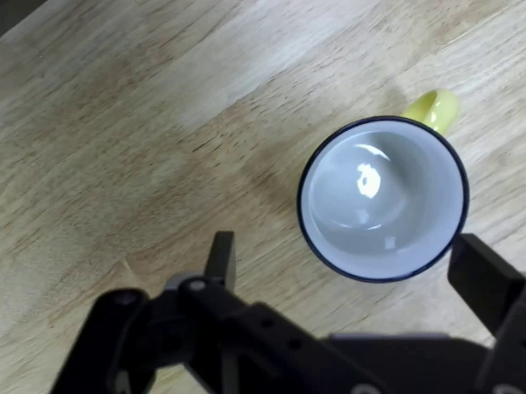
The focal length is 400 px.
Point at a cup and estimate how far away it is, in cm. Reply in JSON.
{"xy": [383, 198], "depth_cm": 30.3}
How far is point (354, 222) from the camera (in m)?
0.305
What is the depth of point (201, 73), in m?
0.301
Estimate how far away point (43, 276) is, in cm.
32.9
